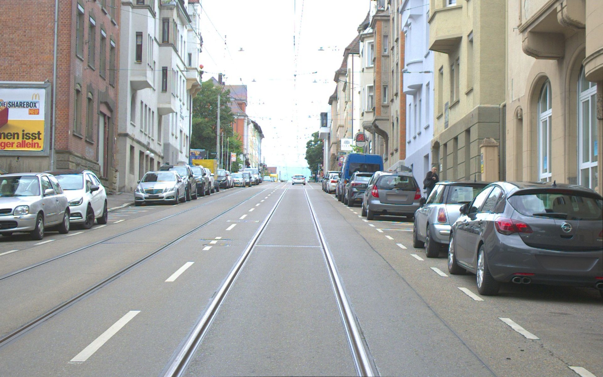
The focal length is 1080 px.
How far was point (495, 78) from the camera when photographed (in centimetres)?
3414

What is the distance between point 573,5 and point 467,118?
18.5 metres

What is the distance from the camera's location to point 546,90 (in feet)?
87.3

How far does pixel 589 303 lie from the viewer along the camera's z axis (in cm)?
1321

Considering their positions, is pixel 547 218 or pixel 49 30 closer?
pixel 547 218

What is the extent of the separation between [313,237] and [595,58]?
7.31m

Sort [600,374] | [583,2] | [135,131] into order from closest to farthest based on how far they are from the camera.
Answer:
[600,374]
[583,2]
[135,131]

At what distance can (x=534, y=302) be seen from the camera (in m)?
13.1

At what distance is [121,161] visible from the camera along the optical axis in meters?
53.7

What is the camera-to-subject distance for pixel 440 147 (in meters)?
45.6

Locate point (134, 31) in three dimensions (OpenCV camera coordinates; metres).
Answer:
(-9.02, -8.33, 58.79)

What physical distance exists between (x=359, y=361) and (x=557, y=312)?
412 centimetres

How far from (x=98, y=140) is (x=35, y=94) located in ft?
15.2

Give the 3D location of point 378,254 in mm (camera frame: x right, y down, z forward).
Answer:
(1466, 1287, 19847)

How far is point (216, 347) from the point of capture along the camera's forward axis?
31.0ft

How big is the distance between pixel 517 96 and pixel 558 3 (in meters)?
12.9

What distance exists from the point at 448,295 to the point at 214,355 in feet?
16.8

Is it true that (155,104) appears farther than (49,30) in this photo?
Yes

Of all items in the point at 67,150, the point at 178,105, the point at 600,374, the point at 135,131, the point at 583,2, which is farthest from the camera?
the point at 178,105

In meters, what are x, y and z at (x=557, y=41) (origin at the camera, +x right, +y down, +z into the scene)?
(5.60, -3.09, 23.35)

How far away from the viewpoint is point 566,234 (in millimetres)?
12747

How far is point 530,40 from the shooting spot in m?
27.9

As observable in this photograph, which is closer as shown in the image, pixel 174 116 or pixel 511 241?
pixel 511 241
